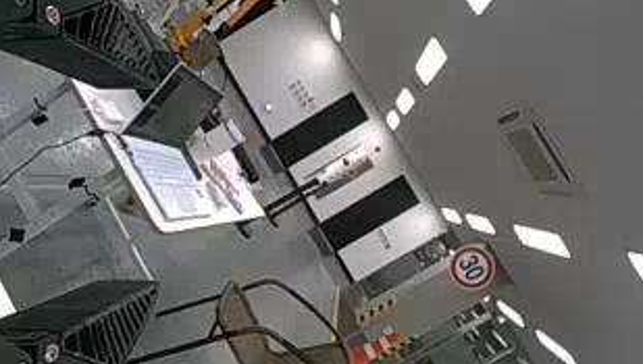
Where along the depth axis is the white desk seen at [223, 215], counting from the camera?
[A] 1.52 metres
[B] 0.52 metres
[C] 2.59 metres
[D] 0.89 metres
=> A
Tell me the distance from the viewpoint to the point at [383, 3].
[A] 9.53 metres
[B] 27.79 metres
[C] 5.58 metres
[D] 16.27 metres
=> C
Which is the far one, the point at [558, 30] or the point at [438, 23]?
[A] the point at [438, 23]
[B] the point at [558, 30]
=> A
The point at [475, 317]: less than 5 metres from camera?
[A] No
[B] Yes
=> A
